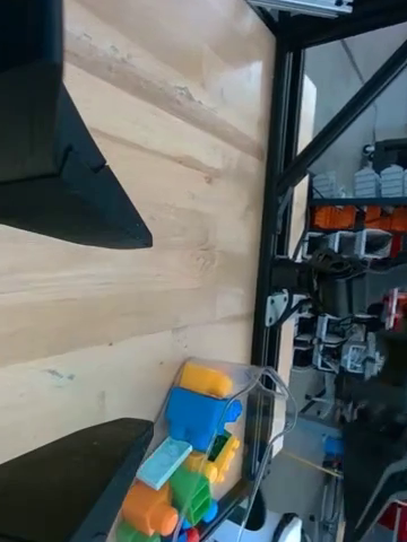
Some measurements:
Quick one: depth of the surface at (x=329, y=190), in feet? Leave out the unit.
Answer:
8.4
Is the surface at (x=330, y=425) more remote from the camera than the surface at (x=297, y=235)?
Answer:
Yes
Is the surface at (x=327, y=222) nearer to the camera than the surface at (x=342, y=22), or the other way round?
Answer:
surface at (x=342, y=22)
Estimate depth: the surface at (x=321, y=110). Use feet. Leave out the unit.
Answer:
9.3
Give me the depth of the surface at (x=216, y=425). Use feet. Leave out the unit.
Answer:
1.3
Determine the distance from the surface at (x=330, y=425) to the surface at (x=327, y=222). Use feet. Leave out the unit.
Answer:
4.4
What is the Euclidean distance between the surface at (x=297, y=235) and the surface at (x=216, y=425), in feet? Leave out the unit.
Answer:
1.3
